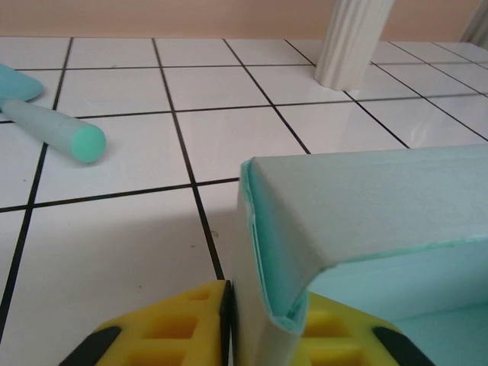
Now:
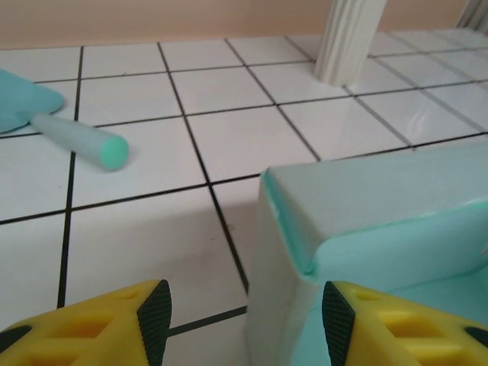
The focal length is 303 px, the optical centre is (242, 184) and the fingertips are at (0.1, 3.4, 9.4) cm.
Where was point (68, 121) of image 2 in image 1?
[42, 109]
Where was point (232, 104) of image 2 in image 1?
[226, 103]
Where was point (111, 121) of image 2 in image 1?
[94, 113]
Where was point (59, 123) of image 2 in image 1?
[32, 111]
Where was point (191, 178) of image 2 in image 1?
[174, 178]
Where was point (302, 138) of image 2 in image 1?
[299, 141]
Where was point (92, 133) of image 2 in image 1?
[64, 121]
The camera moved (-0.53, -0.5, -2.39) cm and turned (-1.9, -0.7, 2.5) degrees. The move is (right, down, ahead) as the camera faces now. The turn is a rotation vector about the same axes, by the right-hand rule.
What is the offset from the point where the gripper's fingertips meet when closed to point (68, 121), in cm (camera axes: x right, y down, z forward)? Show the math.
Match in image 1: (42, 109)
Lens distortion: small
Corrected for the turn = (42, 109) rotated by (1.9, 0.7, -2.5) degrees = (42, 108)
Disparity in x = 42 - 68 = -26 px
Pixels from centre = 42 - 242 = -200 px
Depth = (focal length × move right - pixels from centre × move ahead) / disparity = (303 × (-0.53) - (-200) × (-2.39)) / (-26) = (-160.59 - 478) / (-26) = -638.59 / (-26) = 24.6 cm
Right of the camera ≈ -14.3 cm
Down from the camera ≈ -5.2 cm
Offset = (right, down, depth) - fingertips = (-14.3, -5.2, 24.6) - (0.1, 3.4, 9.4) = (-14.4, -8.6, 15.2) cm
Between the fingers? no
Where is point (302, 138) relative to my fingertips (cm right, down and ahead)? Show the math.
Match in image 1: (299, 141)
Lens distortion: small
Corrected for the turn = (299, 141) rotated by (1.9, 0.7, -2.5) degrees = (301, 128)
Disparity in y = 128 - 138 = -10 px
Pixels from centre = 128 - 184 = -56 px
Depth = (focal length × move down - pixels from centre × move ahead) / disparity = (303 × (-0.5) - (-56) × (-2.39)) / (-10) = (-151.5 - 133.84) / (-10) = -285.34 / (-10) = 28.5 cm
Right of the camera = (x - centre x) × depth / focal length = (302 - 242) × 28.5 / 303 = 5.6 cm
Down from the camera = (y - centre y) × depth / focal length = (138 - 184) × 28.5 / 303 = -4.3 cm
Offset = (right, down, depth) - fingertips = (5.6, -4.3, 28.5) - (0.1, 3.4, 9.4) = (5.5, -7.7, 19.1) cm
Between the fingers? no
